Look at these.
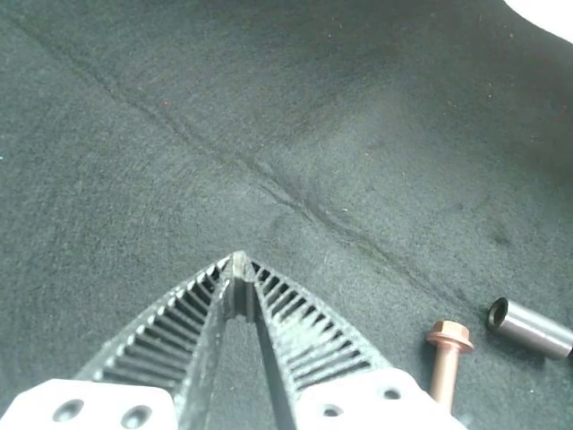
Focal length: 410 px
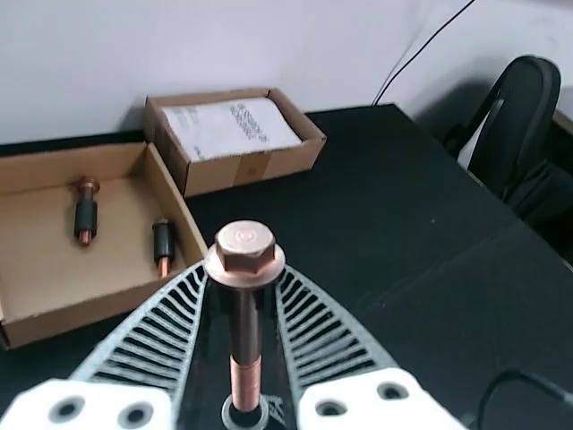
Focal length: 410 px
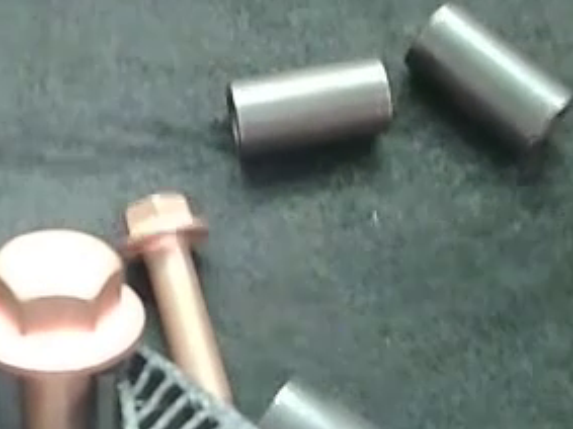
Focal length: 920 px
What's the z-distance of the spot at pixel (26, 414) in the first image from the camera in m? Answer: It's roughly 0.068 metres from the lens.
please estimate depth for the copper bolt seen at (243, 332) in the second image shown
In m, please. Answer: Looks like 0.127 metres.
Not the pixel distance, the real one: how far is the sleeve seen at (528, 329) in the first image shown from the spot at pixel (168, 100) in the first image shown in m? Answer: 0.226 metres or so.
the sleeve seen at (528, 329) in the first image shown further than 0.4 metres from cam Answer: No.
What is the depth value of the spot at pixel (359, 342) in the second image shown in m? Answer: The depth is 0.090 metres.
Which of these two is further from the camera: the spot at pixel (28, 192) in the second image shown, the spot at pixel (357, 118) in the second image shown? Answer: The spot at pixel (357, 118) in the second image shown is further away.
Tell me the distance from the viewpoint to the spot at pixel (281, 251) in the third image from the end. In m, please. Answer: 0.206 metres, roughly.
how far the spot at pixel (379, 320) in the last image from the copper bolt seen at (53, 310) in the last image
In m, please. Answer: roughly 0.104 metres
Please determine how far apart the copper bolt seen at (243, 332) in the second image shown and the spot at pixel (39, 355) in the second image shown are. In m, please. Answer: I get 0.248 metres.
